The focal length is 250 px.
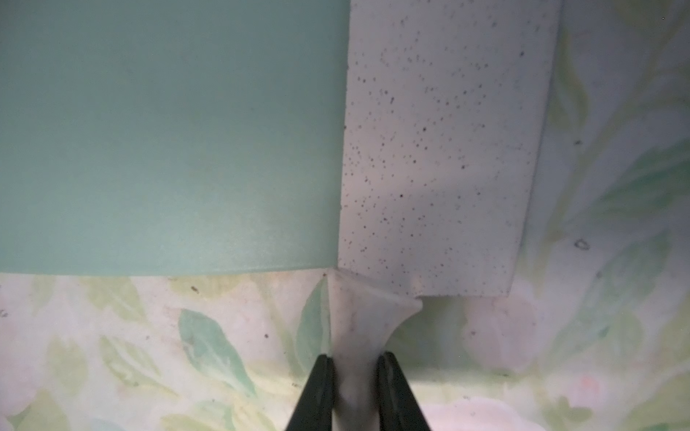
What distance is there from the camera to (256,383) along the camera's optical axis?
0.11 metres

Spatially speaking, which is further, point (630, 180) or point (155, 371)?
point (155, 371)

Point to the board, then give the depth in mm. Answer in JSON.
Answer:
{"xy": [167, 129], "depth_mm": 88}

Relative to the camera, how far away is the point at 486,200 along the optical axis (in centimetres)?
9.1

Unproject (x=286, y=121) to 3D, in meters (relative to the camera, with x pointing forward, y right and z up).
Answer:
(0.087, -0.020, 0.031)

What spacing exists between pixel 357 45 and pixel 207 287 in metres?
0.10

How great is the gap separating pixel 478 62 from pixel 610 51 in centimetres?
4.6

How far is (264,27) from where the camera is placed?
0.08m

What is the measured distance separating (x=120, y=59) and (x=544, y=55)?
0.14 meters

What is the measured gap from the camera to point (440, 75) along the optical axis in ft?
0.27

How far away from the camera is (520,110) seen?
0.09m

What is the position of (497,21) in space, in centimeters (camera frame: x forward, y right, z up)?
(7.9, 4.9, 5.8)

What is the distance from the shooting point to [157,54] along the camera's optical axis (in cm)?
8.3

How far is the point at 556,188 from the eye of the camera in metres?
0.09

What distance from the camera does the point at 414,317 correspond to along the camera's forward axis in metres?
0.10

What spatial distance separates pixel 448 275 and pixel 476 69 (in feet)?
0.23

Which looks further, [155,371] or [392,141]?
[155,371]
